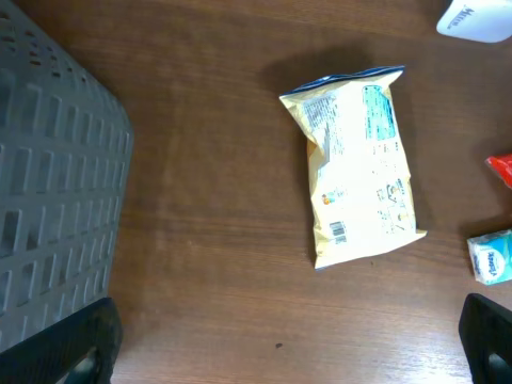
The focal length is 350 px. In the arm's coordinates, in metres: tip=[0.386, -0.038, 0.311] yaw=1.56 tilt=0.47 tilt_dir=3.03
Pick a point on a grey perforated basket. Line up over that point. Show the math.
Grey perforated basket: at (44, 143)
Spot straight below the gripper: (280, 224)
Gap right in the picture ~ -0.152 m
Gap up in the picture ~ 0.065 m
Picture right, in the arm's axes = (cos(yaw), sin(yaw)) = (cos(1.56), sin(1.56)) = (0.011, 1.000)
Picture up, in the arm's axes = (-sin(yaw), cos(yaw)) = (-1.000, 0.011)
Move = gap right * picture right + gap up * picture up = -0.152 * (0.011, 1.000) + 0.065 * (-1.000, 0.011) = (-0.067, -0.151) m
Target = tip + move = (0.386, -0.038) + (-0.067, -0.151) = (0.319, -0.189) m
Length of the move = sqrt((-0.067)**2 + (-0.151)**2) = 0.165 m
Lined up already (within 0.02 m)? 0.165 >= 0.02, so no
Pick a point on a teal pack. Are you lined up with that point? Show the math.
Teal pack: at (507, 250)
Spot straight below the gripper: (280, 224)
Gap right in the picture ~ 0.262 m
Gap up in the picture ~ -0.026 m
Picture right, in the arm's axes = (cos(yaw), sin(yaw)) = (cos(1.56), sin(1.56)) = (0.011, 1.000)
Picture up, in the arm's axes = (-sin(yaw), cos(yaw)) = (-1.000, 0.011)
Move = gap right * picture right + gap up * picture up = 0.262 * (0.011, 1.000) + (-0.026) * (-1.000, 0.011) = (0.029, 0.262) m
Target = tip + move = (0.386, -0.038) + (0.029, 0.262) = (0.415, 0.224) m
Length of the move = sqrt(0.029**2 + 0.262**2) = 0.264 m
Lined up (within 0.02 m)? 0.264 >= 0.02, so no
